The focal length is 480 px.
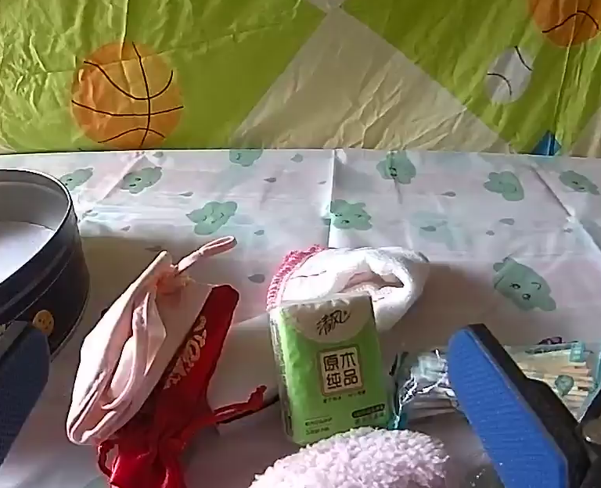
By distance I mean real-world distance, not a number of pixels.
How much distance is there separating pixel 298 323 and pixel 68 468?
142 millimetres

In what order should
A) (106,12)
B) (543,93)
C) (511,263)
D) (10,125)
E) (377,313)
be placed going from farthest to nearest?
(10,125), (543,93), (106,12), (511,263), (377,313)

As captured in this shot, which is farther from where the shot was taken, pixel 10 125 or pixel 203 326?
pixel 10 125

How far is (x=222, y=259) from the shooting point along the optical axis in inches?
14.96

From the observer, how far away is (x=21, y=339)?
0.307 ft

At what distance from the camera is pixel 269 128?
0.56 m

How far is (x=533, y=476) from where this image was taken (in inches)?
2.92

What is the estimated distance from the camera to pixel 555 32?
0.46m

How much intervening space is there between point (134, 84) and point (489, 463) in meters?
0.51

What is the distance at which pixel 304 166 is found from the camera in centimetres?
52.7

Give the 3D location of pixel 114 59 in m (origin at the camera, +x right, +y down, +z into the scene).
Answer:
(-0.211, -0.209, 0.492)

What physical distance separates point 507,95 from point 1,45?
62.6 cm

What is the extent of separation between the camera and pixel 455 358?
0.11 metres

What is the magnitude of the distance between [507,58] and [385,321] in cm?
39.3

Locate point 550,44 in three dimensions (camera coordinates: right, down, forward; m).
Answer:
(0.296, -0.218, 0.467)

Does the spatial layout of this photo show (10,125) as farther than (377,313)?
Yes

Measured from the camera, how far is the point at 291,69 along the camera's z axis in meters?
0.51

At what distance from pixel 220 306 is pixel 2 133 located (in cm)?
51.6

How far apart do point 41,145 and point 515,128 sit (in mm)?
612

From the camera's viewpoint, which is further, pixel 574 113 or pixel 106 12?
pixel 574 113

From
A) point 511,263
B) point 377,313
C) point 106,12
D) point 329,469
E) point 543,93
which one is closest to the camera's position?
point 329,469

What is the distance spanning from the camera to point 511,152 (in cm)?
54.6

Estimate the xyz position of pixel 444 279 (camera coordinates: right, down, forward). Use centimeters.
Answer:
(10.7, 2.8, 34.6)
